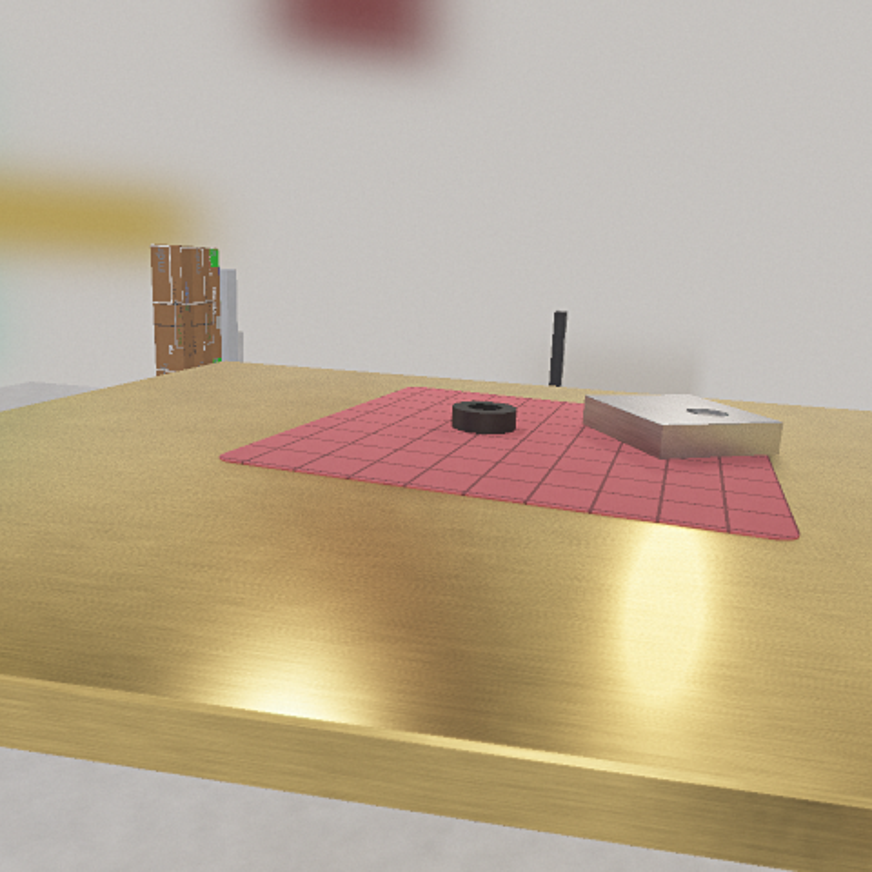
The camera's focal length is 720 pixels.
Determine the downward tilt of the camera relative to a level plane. 13°
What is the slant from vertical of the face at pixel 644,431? 0°
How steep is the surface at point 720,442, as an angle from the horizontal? 90°
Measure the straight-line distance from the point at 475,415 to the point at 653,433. 15 centimetres
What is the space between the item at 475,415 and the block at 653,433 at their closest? 7 centimetres
